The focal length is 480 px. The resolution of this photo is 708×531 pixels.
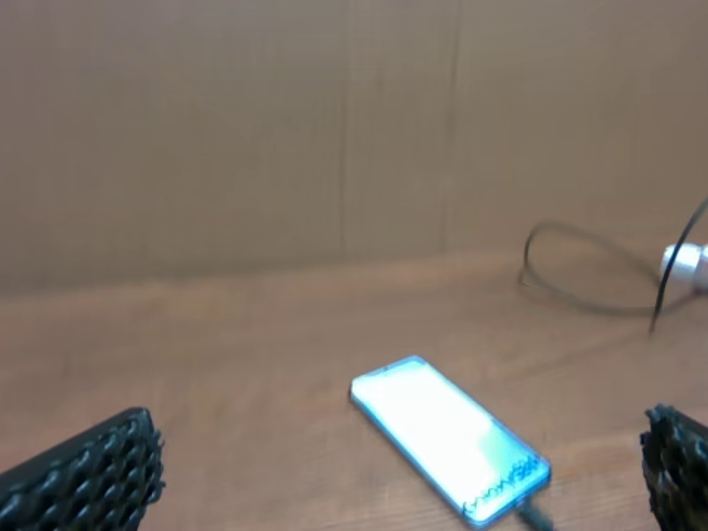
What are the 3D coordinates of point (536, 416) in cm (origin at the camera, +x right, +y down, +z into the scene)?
(14.7, 12.2, 37.5)

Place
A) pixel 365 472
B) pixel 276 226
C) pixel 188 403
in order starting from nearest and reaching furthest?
pixel 365 472 < pixel 188 403 < pixel 276 226

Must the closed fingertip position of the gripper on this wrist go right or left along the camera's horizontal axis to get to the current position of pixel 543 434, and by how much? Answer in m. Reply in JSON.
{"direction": "right", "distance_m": 0.139}

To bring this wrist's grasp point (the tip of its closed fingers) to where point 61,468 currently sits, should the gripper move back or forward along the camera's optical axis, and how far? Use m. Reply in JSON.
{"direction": "back", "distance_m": 0.021}

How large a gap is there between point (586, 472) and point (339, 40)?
0.499 metres

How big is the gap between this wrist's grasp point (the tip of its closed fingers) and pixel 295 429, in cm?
29.3

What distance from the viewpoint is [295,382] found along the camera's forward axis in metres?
0.423

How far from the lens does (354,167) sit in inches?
24.36

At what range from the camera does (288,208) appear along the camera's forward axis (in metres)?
0.624

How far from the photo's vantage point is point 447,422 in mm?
359

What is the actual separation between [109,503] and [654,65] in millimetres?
809

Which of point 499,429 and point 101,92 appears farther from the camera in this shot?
point 101,92

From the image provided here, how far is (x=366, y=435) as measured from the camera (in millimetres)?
360

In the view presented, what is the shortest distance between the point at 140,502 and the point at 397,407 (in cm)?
30.0

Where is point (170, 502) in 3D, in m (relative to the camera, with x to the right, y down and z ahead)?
(-0.117, 0.151, 0.313)

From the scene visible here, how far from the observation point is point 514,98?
0.628 metres

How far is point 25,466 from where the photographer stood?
73 millimetres

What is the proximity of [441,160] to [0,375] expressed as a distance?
1.732 feet

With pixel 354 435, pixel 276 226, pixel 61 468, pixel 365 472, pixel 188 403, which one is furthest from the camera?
pixel 276 226

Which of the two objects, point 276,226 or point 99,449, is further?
point 276,226

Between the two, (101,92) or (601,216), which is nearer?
(101,92)

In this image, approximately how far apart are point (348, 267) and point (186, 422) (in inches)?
12.44

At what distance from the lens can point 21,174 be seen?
0.547m

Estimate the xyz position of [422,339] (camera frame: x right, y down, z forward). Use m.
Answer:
(0.070, 0.075, 0.482)

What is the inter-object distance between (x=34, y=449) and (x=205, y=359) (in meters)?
0.141

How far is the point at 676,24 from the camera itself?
0.636 m

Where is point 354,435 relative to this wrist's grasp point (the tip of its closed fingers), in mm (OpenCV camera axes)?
(-5, 94, 266)
